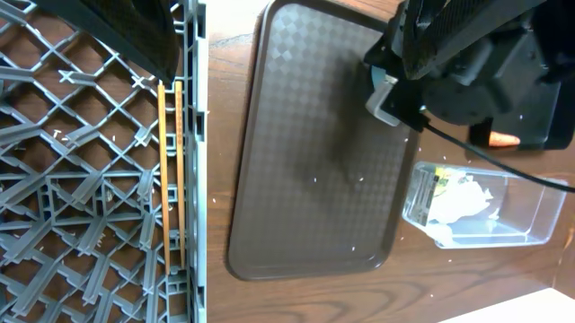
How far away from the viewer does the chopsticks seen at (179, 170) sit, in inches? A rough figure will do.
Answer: 14
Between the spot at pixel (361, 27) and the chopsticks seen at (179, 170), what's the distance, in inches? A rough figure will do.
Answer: 13
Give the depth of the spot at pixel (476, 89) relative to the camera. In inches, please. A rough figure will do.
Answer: 9
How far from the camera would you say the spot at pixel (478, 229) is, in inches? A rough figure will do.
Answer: 22
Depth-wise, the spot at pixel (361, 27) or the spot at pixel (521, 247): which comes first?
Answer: spot at pixel (361, 27)
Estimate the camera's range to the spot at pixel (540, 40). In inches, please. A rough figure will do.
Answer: 9
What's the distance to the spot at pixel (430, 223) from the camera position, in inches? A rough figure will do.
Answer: 19
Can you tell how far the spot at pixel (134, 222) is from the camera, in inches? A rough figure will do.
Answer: 14
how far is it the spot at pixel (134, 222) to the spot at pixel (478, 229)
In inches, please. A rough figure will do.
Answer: 24
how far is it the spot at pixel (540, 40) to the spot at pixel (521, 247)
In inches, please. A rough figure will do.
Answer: 28
